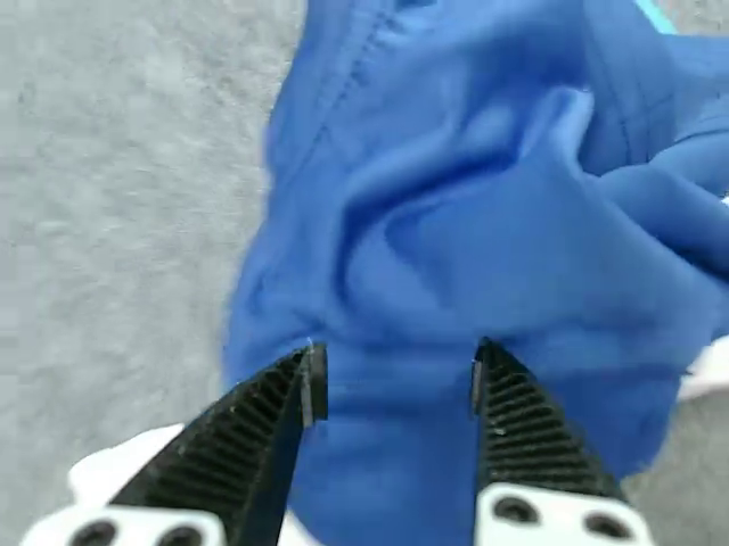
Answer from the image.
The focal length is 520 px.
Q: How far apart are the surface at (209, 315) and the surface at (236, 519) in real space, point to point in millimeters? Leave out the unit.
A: 137
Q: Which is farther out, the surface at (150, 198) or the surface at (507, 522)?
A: surface at (150, 198)
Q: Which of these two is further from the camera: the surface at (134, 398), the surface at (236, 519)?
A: surface at (134, 398)
